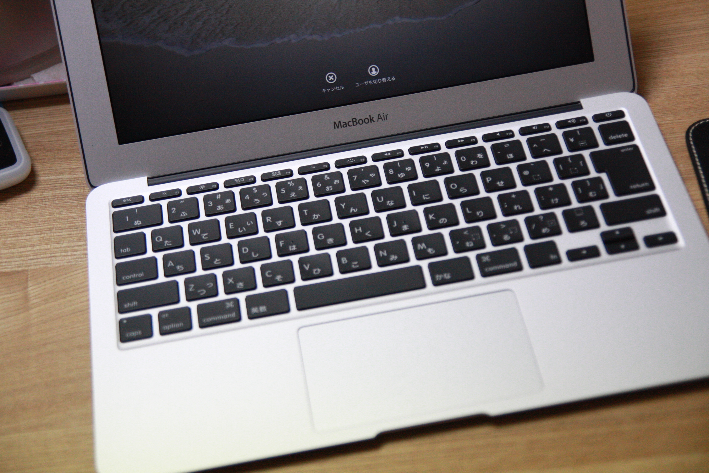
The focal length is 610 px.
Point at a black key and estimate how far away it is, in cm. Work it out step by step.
Pixel: (359, 287)
Endpoints: (295, 298), (422, 276)
Size in the image = √((422 − 295)² + (298 − 276)²) = 129 px
Real size ≈ 6.1 cm
Distance from the camera = focal length × real size / size in the image = 610 × 6.1 / 129 = 28.8 cm
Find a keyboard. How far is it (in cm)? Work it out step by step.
Pixel: (383, 225)
Endpoints: (115, 271), (651, 178)
Size in the image = √((651 − 115)² + (271 − 178)²) = 544 px
Real size ≈ 27.1 cm
Distance from the camera = focal length × real size / size in the image = 610 × 27.1 / 544 = 30.4 cm
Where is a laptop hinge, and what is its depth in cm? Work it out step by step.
Pixel: (364, 144)
Endpoints: (147, 183), (580, 105)
Size in the image = √((580 − 147)² + (183 − 105)²) = 440 px
Real size ≈ 23.7 cm
Distance from the camera = focal length × real size / size in the image = 610 × 23.7 / 440 = 32.9 cm
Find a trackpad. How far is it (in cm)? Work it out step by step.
Pixel: (417, 361)
Endpoints: (307, 380), (530, 344)
Size in the image = √((530 − 307)² + (380 − 344)²) = 226 px
Real size ≈ 10.3 cm
Distance from the camera = focal length × real size / size in the image = 610 × 10.3 / 226 = 27.8 cm
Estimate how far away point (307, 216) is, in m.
0.31
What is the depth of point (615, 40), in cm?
32.1
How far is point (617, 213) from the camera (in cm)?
29.5
